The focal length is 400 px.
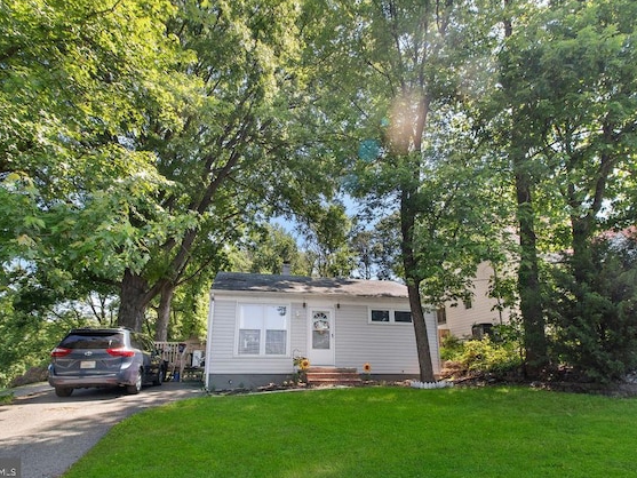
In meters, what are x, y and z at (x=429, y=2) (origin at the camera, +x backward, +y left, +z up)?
(-11.97, -3.27, 6.99)

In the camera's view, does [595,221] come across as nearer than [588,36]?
No

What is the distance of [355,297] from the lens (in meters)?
13.3

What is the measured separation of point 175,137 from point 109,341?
21.9 feet

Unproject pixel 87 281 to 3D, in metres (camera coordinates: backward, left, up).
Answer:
(-15.38, 9.01, -1.67)

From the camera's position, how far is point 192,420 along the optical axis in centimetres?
674

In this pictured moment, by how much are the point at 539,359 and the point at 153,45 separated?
11.3 metres

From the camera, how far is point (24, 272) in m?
5.92

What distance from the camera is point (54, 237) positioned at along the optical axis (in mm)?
4381

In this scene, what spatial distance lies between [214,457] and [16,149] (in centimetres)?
522

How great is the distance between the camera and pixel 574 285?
9369 mm

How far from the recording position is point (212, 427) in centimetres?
629

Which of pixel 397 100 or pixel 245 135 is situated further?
pixel 245 135

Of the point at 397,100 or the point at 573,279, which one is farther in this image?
the point at 397,100

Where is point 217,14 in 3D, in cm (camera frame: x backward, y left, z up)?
(-1341, 339, 756)

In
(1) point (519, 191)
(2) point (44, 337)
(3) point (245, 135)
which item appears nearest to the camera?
(1) point (519, 191)

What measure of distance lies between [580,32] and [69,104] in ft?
35.1

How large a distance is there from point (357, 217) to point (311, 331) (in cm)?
390

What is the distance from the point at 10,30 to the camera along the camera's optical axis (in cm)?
547

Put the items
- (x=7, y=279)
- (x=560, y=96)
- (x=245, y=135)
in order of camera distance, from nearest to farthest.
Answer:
(x=7, y=279) < (x=560, y=96) < (x=245, y=135)

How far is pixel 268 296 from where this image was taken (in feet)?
40.8

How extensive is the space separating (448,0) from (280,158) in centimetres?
774

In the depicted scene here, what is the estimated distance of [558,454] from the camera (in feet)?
16.6
